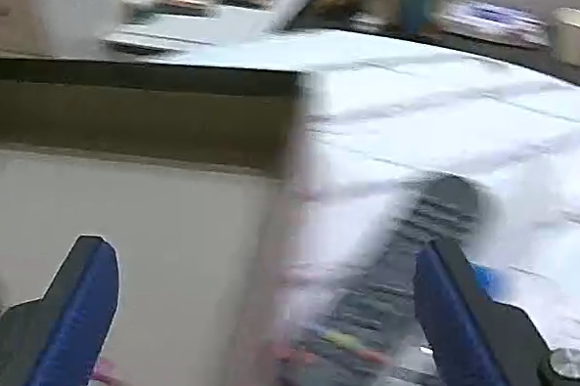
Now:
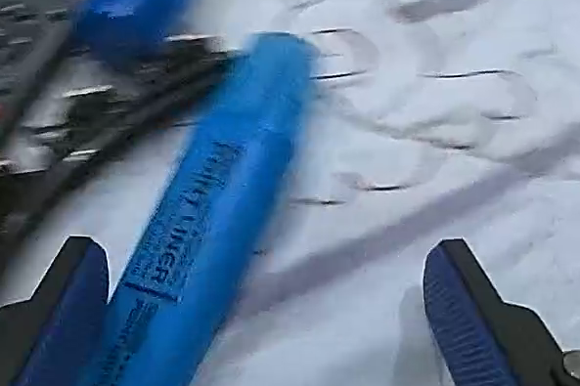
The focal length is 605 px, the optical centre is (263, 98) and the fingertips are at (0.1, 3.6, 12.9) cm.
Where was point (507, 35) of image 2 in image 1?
out of view
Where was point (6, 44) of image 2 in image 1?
[387, 313]
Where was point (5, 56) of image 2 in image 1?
[385, 321]
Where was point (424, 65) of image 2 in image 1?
out of view
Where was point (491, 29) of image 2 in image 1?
out of view
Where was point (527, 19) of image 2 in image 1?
out of view
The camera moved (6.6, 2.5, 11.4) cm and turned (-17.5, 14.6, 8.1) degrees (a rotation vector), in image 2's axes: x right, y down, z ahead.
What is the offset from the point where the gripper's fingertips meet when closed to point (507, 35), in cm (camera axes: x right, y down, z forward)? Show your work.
Match in image 1: out of view, so can't triangulate
Depth ≈ 17.3 cm
Right of the camera ≈ 7.4 cm
Down from the camera ≈ -1.9 cm
From the fingertips = (right, down, depth) - fingertips = (7.4, -1.9, 17.3) - (0.1, 3.6, 12.9) = (7.3, -5.5, 4.4) cm
Is that point where the fingertips would close? no
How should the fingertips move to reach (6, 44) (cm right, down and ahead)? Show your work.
Match in image 1: (387, 313)
Lens distortion: too large to triangulate
Depth ≈ 16.3 cm
Right of the camera ≈ -7.4 cm
Down from the camera ≈ -1.6 cm
From the fingertips = (right, down, depth) - fingertips = (-7.4, -1.6, 16.3) - (0.1, 3.6, 12.9) = (-7.5, -5.2, 3.4) cm
Is that point where the fingertips would close? no
